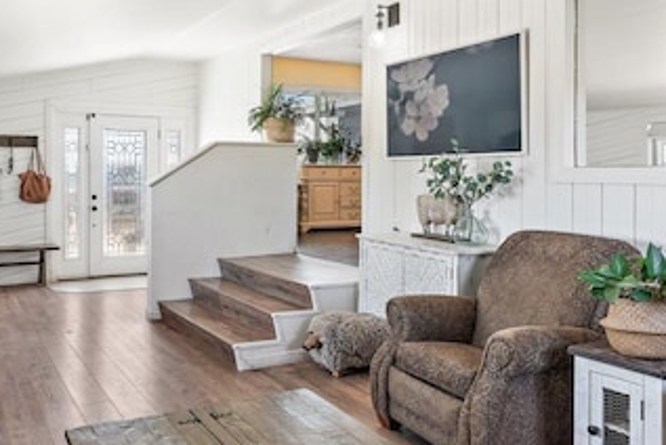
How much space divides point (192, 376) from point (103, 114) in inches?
170

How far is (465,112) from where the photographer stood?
13.2 ft

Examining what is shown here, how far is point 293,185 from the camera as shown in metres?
5.90

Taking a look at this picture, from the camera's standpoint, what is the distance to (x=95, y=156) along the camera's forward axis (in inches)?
280

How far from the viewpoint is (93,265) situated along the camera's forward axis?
283 inches

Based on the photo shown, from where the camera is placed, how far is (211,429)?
2035 mm

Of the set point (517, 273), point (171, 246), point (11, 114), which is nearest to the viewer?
point (517, 273)

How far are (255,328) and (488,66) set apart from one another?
227 centimetres

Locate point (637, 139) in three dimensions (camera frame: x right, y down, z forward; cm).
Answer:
(142, -41, 334)

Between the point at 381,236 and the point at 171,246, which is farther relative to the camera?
the point at 171,246

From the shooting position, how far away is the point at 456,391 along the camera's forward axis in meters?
2.78

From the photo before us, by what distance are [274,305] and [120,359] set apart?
113cm

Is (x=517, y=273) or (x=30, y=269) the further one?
(x=30, y=269)

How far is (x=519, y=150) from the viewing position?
12.2ft

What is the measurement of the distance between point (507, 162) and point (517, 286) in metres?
0.88

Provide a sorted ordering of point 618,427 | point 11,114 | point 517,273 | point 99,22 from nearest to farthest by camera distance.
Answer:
point 618,427, point 517,273, point 99,22, point 11,114

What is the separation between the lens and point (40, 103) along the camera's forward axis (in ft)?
22.1

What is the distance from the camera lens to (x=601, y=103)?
355cm

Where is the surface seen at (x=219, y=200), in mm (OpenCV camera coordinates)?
(-1027, -201, 5560)

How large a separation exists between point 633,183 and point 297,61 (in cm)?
454

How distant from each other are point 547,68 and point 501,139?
1.52ft

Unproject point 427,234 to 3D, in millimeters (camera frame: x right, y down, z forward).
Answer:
(541, 57, 4060)

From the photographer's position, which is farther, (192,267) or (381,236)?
(192,267)
